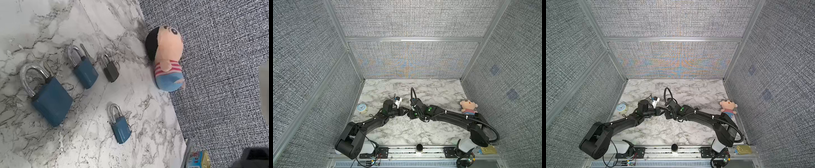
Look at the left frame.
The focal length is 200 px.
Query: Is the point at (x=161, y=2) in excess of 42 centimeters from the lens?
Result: Yep
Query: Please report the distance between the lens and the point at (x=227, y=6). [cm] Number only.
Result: 66.1
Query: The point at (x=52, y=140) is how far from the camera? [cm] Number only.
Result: 21.6
